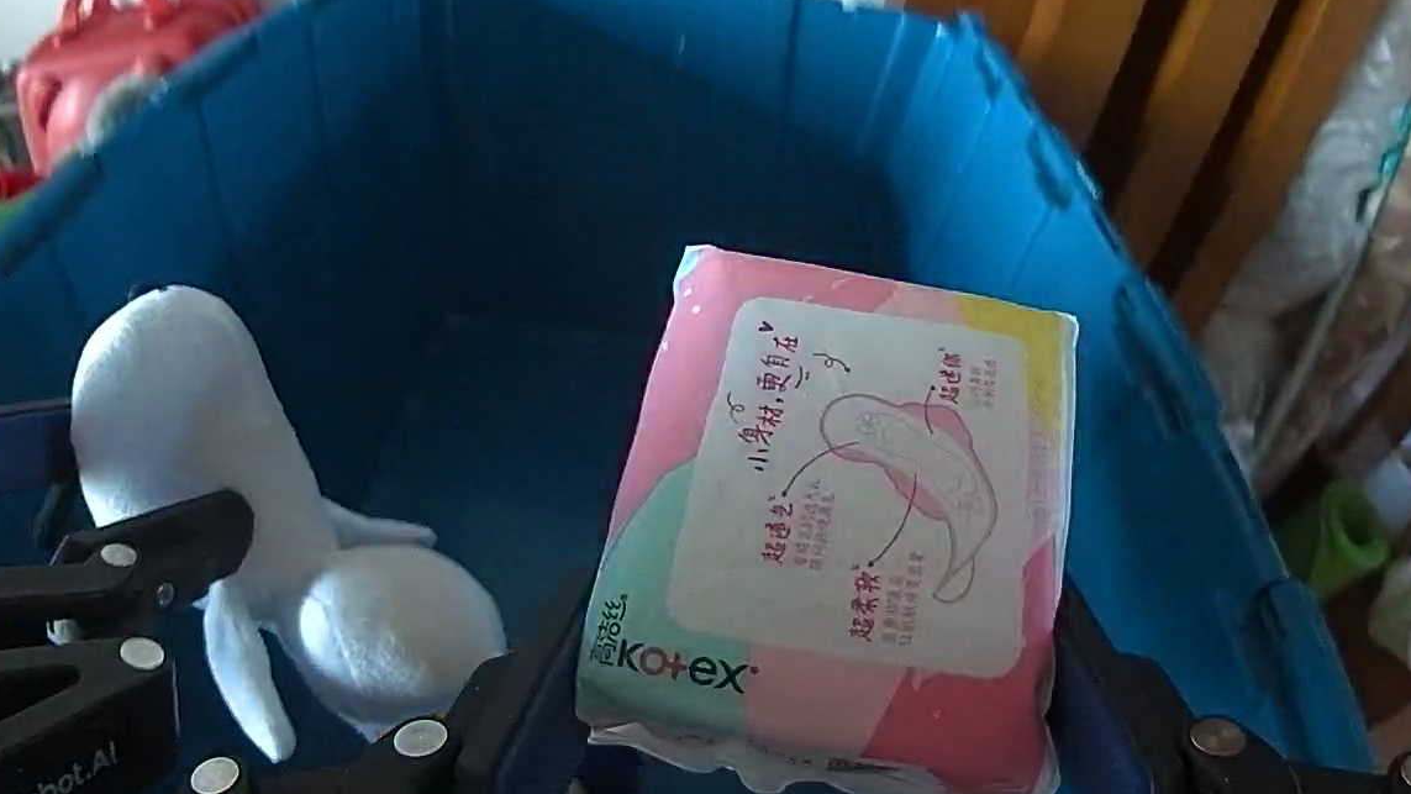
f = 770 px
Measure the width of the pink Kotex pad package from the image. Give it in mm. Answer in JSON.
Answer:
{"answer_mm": 68}
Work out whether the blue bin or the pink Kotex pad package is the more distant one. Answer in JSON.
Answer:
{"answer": "blue bin"}
